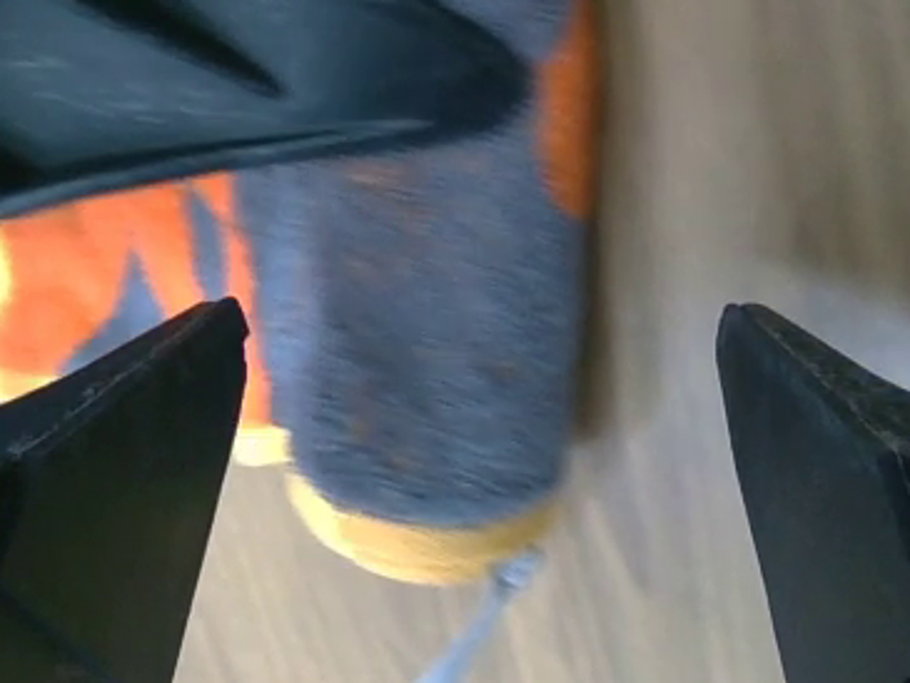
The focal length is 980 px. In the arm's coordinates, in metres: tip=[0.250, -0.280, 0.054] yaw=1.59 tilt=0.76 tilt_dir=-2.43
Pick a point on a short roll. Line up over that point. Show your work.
Short roll: pixel (425, 325)
Spot straight below the gripper: (530, 285)
Error right in the image ≈ -0.015 m
Error up in the image ≈ -0.007 m
Image right, in the arm's axes = (cos(yaw), sin(yaw)) = (cos(1.59), sin(1.59)) = (-0.019, 1.000)
Image up, in the arm's axes = (-sin(yaw), cos(yaw)) = (-1.000, -0.019)
Move = error right · image right + error up · image up = -0.015 · (-0.019, 1.000) + (-0.007) · (-1.000, -0.019) = (0.007, -0.015) m
Goal = tip + move = (0.250, -0.280) + (0.007, -0.015) = (0.257, -0.295) m
Length of the move = √(0.007² + (-0.015)²) = 0.017 m
Lined up before the move (within 0.02 m)? 0.017 < 0.02, so yes
